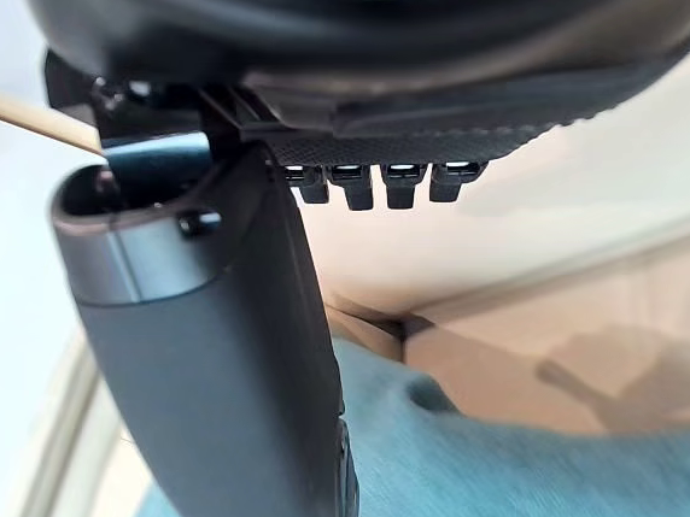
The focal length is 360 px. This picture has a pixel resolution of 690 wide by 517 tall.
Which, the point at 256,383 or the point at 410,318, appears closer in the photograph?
the point at 256,383

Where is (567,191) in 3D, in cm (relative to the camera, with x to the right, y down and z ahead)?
(12.8, -3.9, 20.4)

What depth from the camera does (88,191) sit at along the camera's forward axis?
55 millimetres

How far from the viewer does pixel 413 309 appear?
0.376m

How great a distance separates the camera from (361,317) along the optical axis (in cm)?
44.4

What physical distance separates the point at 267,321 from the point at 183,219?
0.060 ft

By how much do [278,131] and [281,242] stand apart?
0.87 inches

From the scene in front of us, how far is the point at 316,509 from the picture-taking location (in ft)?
0.212

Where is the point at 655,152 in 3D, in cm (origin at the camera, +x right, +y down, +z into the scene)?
(14.9, -5.1, 16.7)

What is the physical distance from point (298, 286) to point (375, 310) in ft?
1.172

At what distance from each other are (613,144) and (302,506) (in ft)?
0.661

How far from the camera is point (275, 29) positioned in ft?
0.139

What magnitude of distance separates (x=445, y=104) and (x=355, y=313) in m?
0.404

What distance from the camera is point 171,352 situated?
0.160 feet

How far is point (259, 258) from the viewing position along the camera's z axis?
0.176 ft

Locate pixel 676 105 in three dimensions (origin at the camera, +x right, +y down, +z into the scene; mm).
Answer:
(142, -66, 149)

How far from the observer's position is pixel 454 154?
7.5cm

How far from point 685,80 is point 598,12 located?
15.4 centimetres

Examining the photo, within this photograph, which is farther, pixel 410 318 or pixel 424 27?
pixel 410 318

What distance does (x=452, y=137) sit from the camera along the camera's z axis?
0.221 feet

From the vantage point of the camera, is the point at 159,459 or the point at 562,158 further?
the point at 562,158

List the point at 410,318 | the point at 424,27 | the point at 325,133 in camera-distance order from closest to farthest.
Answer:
1. the point at 424,27
2. the point at 325,133
3. the point at 410,318

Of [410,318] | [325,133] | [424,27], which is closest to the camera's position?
[424,27]
